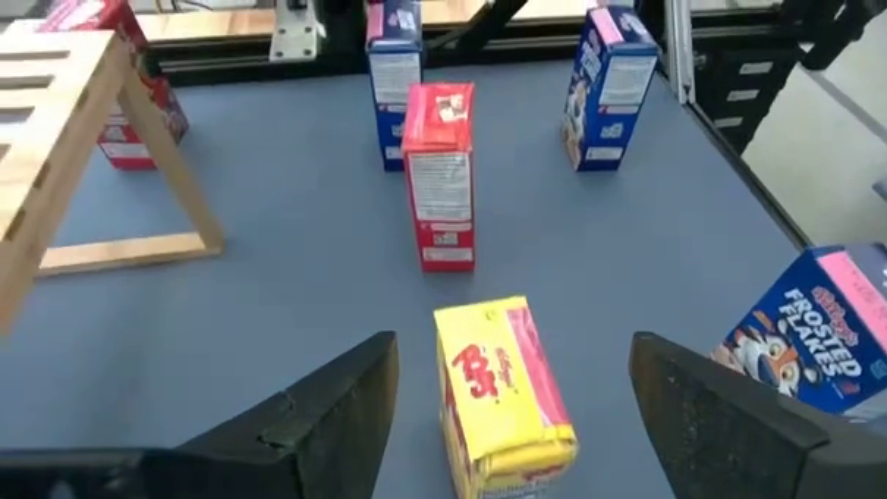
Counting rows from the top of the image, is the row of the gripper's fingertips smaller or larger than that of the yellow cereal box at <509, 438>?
The row number is smaller for the gripper's fingertips.

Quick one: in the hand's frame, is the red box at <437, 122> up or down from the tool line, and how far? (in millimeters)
In the tool frame, the vertical correction needed to align with the red box at <437, 122> is 40 mm up.

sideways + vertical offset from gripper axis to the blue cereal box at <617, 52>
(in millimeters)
Move the gripper 98 mm to the right and 87 mm up.

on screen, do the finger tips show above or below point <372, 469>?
In the photo, the finger tips are above point <372, 469>.

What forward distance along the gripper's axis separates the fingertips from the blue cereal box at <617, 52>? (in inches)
Around 11.7 in to go.

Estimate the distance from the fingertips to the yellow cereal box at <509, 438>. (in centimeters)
7.3 cm in a straight line.

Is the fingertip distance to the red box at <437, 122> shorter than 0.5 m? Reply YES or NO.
YES.

